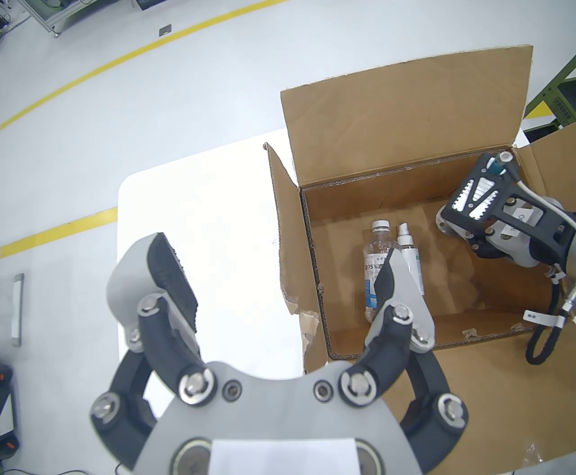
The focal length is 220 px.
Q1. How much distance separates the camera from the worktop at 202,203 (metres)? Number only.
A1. 0.519

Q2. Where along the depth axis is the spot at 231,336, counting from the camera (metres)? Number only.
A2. 0.440

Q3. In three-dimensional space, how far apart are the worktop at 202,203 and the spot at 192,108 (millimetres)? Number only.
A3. 1233

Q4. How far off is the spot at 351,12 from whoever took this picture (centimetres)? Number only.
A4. 137.1

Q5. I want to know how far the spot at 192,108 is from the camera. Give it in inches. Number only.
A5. 54.7

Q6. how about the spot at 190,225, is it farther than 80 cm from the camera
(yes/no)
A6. no

